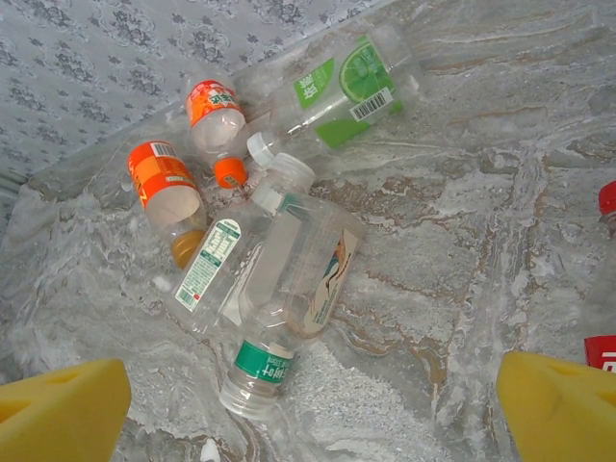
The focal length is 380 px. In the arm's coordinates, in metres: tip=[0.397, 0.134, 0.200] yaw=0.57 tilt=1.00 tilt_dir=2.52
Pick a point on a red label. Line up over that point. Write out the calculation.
Red label: at (600, 346)
Spot straight below the gripper: (458, 396)
Offset right in the picture ~ 0.074 m
Offset up in the picture ~ 0.015 m
Picture right, in the arm's axes = (cos(yaw), sin(yaw)) = (cos(0.57), sin(0.57)) = (0.842, 0.540)
Picture up, in the arm's axes = (-sin(yaw), cos(yaw)) = (-0.540, 0.842)
Move = offset right * picture right + offset up * picture up = 0.074 * (0.842, 0.540) + 0.015 * (-0.540, 0.842) = (0.054, 0.053) m
Target = tip + move = (0.397, 0.134) + (0.054, 0.053) = (0.451, 0.187) m
Distance to move = sqrt(0.054**2 + 0.053**2) = 0.076 m
Lined up before the move (within 0.02 m)? 0.076 >= 0.02, so no
